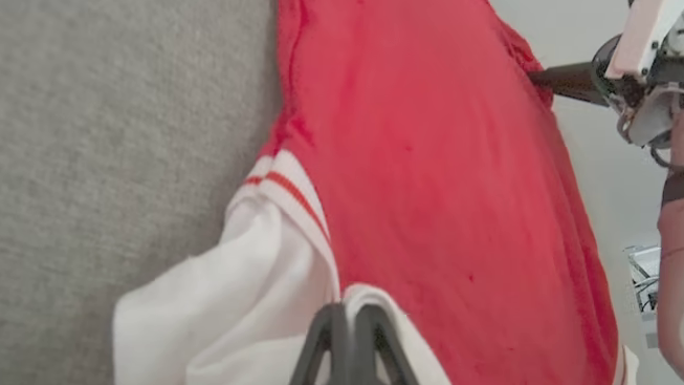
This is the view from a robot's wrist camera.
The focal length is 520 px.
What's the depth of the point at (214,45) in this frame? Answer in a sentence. The depth of the point at (214,45) is 15.4 centimeters.
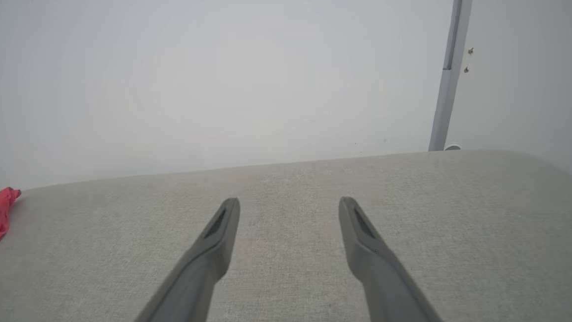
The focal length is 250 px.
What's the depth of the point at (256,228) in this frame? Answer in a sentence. The depth of the point at (256,228) is 26.9 centimeters.
